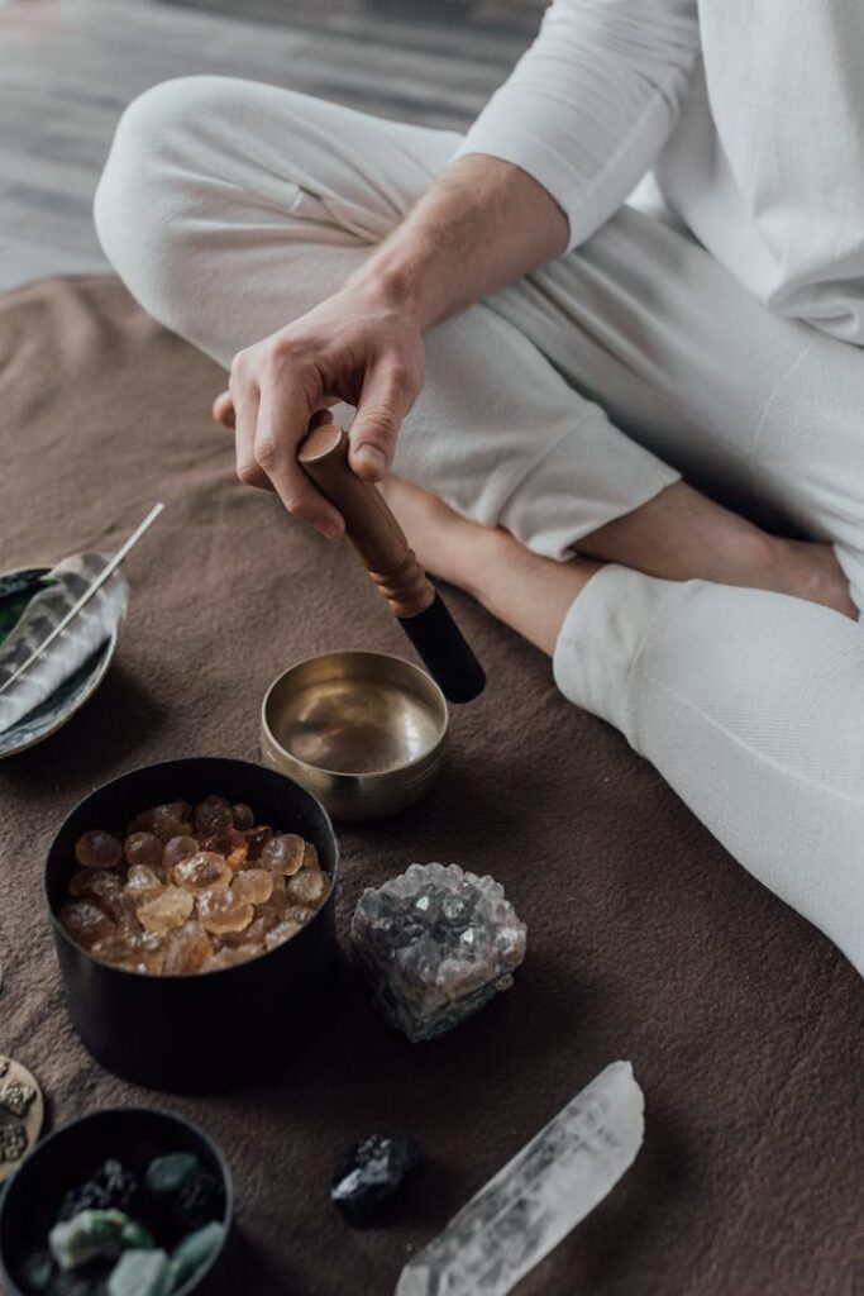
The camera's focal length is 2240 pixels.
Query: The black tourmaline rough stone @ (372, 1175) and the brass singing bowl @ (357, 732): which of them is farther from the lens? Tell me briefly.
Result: The brass singing bowl, by depth.
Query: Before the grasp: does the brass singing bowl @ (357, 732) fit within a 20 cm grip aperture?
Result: Yes.
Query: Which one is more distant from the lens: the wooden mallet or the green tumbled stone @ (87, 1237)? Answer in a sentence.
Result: The farther one is the wooden mallet.
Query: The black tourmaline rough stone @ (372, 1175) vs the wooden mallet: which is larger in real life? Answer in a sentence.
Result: The wooden mallet comes out bigger.
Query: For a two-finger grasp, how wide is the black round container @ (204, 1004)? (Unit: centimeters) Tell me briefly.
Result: Looks like 13.0 cm.
